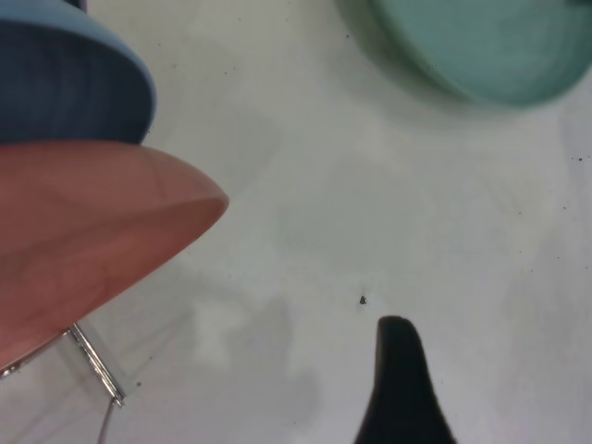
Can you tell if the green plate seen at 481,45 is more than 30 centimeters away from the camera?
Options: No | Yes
Yes
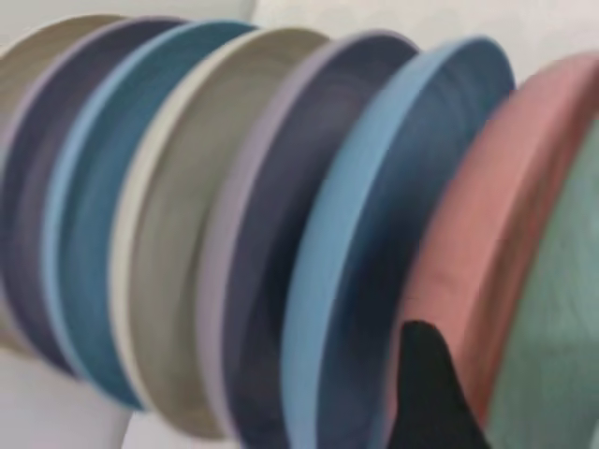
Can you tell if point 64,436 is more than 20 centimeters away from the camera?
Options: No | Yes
Yes
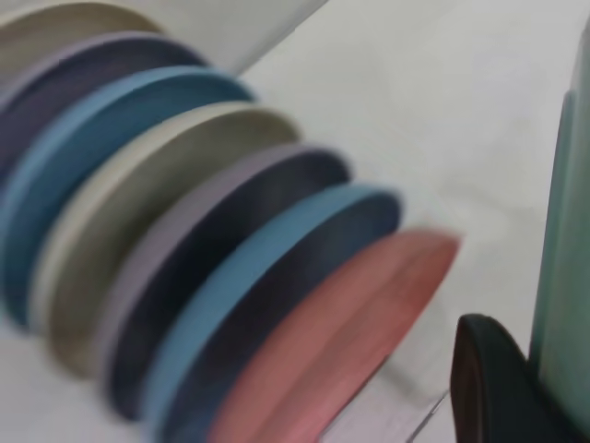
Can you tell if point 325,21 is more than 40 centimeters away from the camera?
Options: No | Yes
Yes
